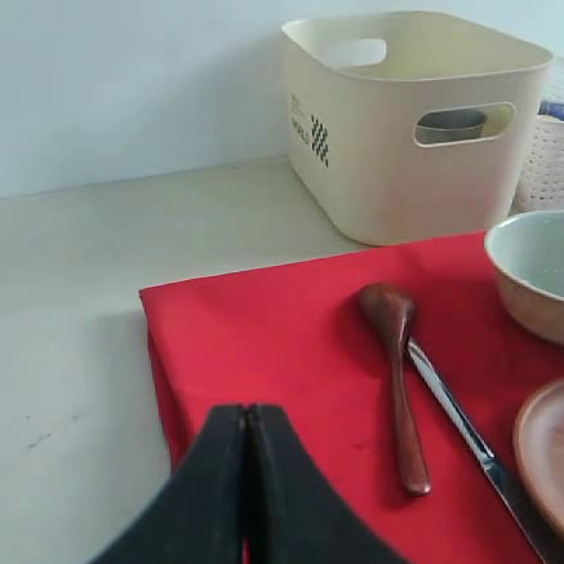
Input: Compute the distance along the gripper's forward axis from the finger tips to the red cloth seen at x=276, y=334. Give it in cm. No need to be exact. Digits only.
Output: 29
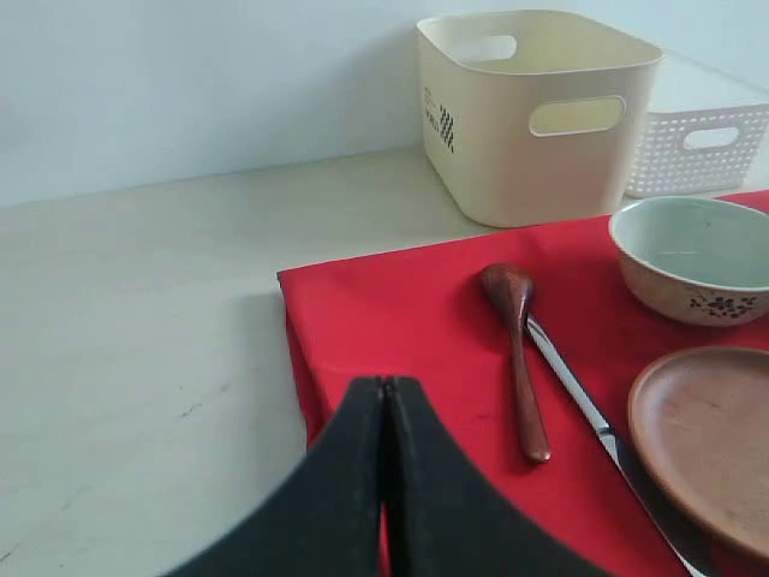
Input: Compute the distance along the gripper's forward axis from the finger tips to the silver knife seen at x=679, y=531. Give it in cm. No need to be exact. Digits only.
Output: 11
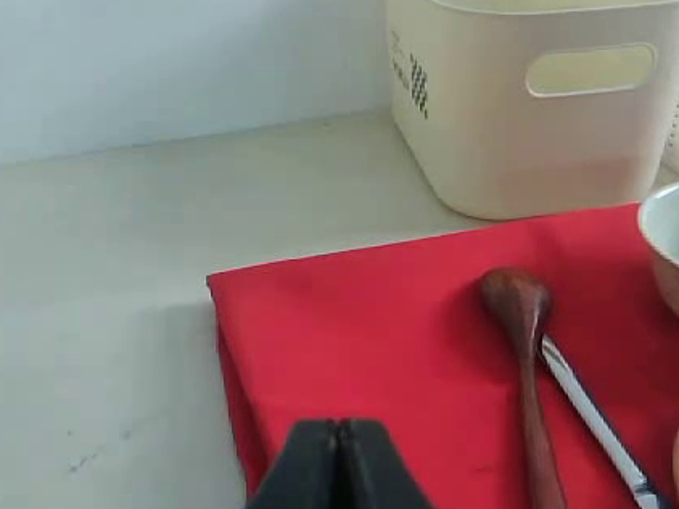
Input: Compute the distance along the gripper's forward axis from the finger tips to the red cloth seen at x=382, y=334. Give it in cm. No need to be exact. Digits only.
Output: 29
